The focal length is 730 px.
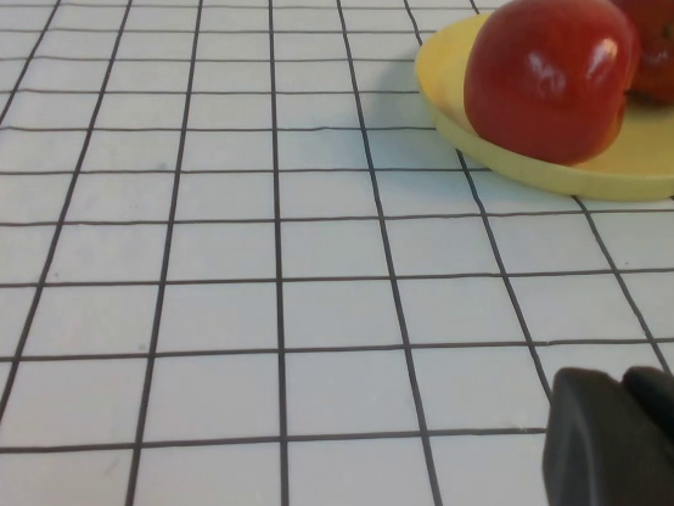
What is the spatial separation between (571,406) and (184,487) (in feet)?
0.528

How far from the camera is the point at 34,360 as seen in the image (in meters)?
0.268

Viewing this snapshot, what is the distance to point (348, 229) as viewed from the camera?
0.330 m

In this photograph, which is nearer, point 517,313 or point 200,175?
point 517,313

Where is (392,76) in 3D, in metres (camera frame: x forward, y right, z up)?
(0.440, 0.033, 0.105)

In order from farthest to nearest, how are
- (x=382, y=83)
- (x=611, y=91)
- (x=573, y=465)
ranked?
1. (x=382, y=83)
2. (x=611, y=91)
3. (x=573, y=465)

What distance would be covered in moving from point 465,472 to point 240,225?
151 mm

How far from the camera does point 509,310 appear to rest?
0.293 m

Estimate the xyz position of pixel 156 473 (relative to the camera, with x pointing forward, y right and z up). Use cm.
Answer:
(23.4, -5.8, -7.1)

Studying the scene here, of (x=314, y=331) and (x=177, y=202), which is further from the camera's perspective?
(x=177, y=202)

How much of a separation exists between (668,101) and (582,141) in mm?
98

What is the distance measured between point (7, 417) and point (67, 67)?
257 millimetres

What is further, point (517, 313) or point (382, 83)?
point (382, 83)

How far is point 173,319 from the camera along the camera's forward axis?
28.6 cm

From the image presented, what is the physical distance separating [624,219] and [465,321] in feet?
0.342

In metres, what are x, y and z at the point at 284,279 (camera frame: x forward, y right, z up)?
(0.304, -0.022, -0.011)

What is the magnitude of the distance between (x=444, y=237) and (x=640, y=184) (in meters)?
0.092

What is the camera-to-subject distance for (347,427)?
9.81 inches

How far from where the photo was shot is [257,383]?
0.262 m

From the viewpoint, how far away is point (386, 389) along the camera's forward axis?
0.262 m

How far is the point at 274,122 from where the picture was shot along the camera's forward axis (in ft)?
1.305

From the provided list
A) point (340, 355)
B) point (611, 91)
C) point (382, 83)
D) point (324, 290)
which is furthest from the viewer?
point (382, 83)

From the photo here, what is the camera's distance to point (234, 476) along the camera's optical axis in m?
0.234
